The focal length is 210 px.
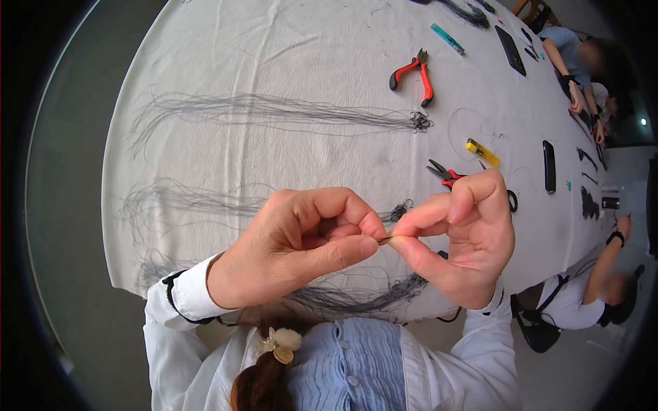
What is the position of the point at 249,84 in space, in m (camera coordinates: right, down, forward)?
(-0.130, -0.171, 0.235)

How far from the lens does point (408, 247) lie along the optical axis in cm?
12.6

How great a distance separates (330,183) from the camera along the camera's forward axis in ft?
0.86

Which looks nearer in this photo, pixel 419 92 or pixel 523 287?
pixel 419 92

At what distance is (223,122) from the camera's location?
0.23m

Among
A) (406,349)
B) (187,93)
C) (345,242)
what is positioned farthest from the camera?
(187,93)

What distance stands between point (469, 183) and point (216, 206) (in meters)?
0.27

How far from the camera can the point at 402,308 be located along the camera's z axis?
290 mm

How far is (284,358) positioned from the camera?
0.504 ft

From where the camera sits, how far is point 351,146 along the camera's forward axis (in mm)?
264

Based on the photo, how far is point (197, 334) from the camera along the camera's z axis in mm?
207

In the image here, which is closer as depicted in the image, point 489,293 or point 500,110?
point 489,293

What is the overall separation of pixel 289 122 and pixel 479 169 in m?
0.31

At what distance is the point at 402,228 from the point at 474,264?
2.12 inches

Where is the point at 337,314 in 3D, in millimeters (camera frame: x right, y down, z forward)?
(-8, 152, 271)

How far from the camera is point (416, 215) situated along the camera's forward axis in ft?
0.41

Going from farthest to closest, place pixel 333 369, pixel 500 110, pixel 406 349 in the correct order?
1. pixel 500 110
2. pixel 406 349
3. pixel 333 369

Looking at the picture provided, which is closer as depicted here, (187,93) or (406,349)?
(406,349)

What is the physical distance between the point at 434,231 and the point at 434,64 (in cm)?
31.1

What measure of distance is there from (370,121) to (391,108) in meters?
0.04

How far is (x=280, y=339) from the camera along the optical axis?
0.17 metres

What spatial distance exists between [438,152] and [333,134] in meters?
0.16

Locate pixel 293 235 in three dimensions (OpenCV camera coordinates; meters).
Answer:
(-0.028, 0.016, 0.119)
